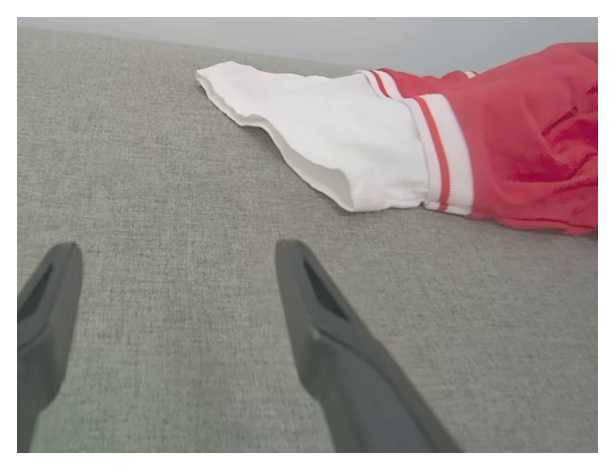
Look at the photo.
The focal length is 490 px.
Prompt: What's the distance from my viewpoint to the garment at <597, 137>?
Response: It's roughly 266 millimetres from the lens.

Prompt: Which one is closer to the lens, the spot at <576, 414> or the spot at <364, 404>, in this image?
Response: I'd say the spot at <364, 404>.

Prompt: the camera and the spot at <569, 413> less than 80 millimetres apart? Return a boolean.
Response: False

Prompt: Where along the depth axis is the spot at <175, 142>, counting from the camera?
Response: Approximately 225 millimetres.

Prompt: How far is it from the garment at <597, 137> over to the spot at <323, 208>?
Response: approx 143 millimetres

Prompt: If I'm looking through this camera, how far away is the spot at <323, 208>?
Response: Close to 219 millimetres.

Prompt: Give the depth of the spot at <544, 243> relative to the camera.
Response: The spot at <544, 243> sits about 246 millimetres away.

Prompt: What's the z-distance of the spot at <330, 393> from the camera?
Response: 82 millimetres.

